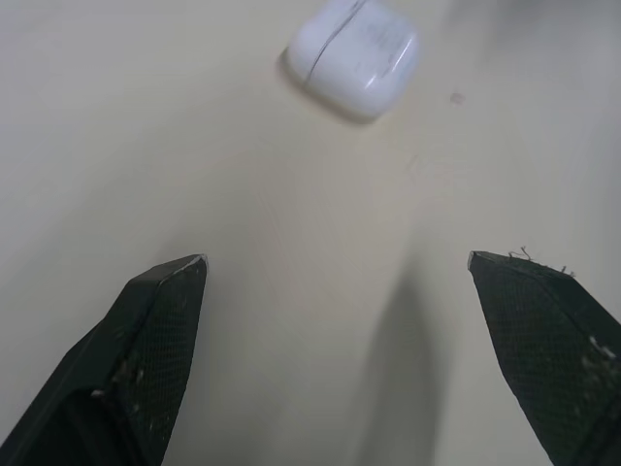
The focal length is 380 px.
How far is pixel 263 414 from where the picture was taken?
9.0 cm

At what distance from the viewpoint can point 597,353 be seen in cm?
5.9

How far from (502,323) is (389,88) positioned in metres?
0.096

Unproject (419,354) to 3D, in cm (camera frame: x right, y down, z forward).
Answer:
(3.1, 3.5, 11.0)

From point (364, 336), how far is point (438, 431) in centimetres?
3.1

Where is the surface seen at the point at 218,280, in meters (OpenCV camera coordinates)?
(-0.025, 0.012, 0.103)

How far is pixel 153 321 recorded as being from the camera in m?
0.068

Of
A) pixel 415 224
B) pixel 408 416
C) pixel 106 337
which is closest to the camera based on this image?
pixel 106 337

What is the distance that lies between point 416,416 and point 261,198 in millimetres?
76

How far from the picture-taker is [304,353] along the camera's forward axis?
101 mm

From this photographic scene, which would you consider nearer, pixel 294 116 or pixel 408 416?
pixel 408 416

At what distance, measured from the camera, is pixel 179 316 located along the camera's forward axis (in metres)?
0.080

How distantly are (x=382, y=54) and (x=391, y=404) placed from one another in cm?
12.3

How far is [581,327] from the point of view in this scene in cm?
6.2

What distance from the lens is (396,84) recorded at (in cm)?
14.6

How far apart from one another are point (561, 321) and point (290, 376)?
0.204 feet

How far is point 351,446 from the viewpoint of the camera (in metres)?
0.095

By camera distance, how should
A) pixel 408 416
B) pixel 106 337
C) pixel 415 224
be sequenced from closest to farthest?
pixel 106 337, pixel 408 416, pixel 415 224

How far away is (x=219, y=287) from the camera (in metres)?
0.102

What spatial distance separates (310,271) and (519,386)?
60mm

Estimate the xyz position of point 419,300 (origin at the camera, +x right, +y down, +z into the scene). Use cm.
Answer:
(3.3, 2.0, 11.6)

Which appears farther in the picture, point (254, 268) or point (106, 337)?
point (254, 268)
